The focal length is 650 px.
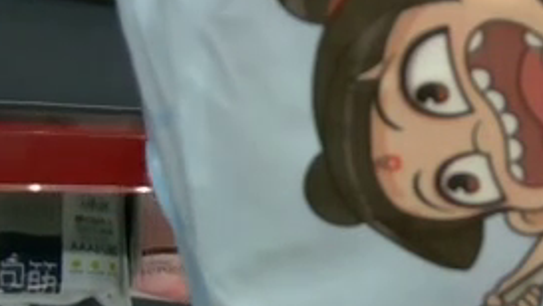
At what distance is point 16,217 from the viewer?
0.702 m

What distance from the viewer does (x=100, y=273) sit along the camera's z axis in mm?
705

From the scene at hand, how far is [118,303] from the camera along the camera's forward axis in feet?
2.338

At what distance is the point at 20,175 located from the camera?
0.360m

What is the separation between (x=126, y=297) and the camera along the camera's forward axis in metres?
0.713

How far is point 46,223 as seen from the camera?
2.314 ft

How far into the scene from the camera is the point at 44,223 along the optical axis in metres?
0.705

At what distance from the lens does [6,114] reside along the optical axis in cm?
34.9
